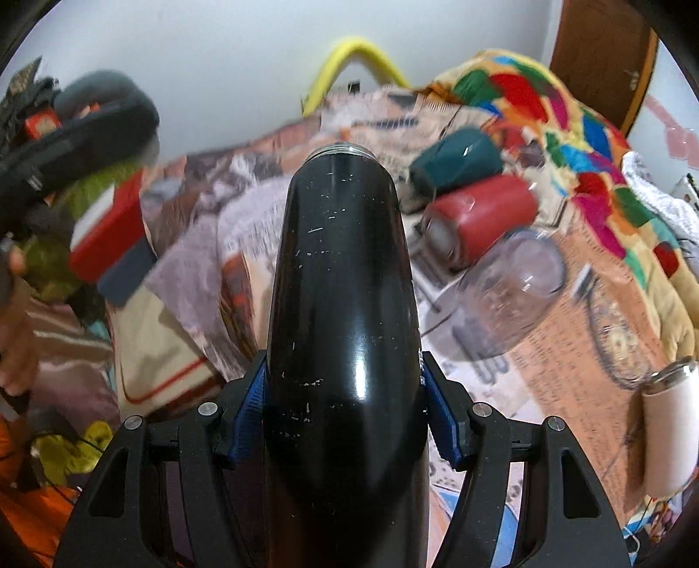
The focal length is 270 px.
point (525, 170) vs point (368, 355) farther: Point (525, 170)
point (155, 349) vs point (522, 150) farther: Point (155, 349)
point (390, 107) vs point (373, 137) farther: Point (390, 107)
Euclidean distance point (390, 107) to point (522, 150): 329 mm
